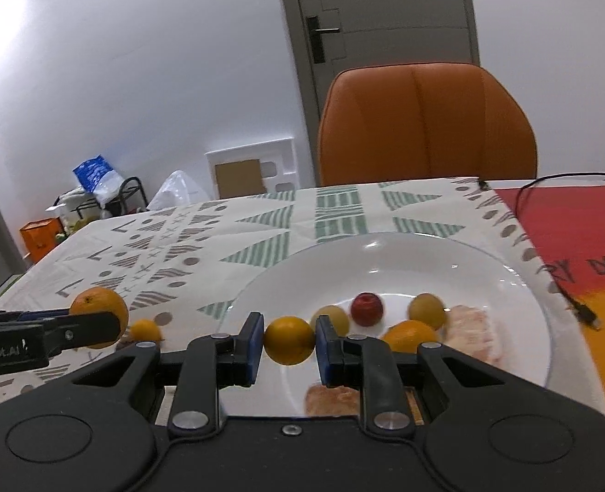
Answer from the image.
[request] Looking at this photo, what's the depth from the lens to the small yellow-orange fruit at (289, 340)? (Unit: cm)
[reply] 12.2 cm
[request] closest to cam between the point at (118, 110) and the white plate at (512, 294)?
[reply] The white plate at (512, 294)
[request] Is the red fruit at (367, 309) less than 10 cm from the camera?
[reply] No
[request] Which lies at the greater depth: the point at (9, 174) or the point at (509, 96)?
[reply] The point at (9, 174)
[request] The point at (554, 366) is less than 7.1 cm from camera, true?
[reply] No
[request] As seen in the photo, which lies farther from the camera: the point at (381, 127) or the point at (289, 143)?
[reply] The point at (289, 143)
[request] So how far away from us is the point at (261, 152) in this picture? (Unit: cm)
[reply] 167.2 cm
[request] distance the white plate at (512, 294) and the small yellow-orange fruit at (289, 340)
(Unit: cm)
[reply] 16.4 cm
